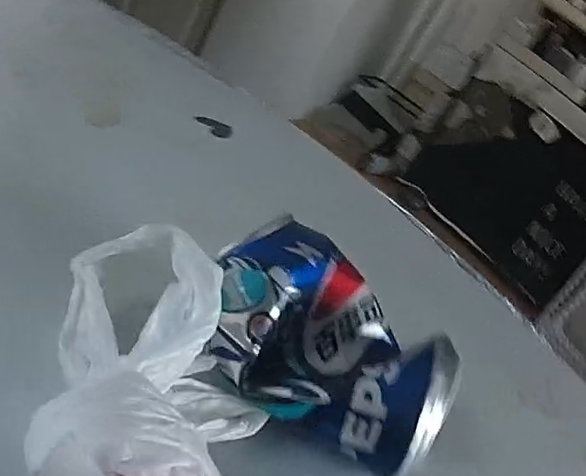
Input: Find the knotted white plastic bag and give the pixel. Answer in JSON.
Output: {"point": [140, 426]}
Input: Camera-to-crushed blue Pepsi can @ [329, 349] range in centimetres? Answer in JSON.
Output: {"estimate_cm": 22}
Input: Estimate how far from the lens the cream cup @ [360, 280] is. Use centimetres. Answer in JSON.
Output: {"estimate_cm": null}
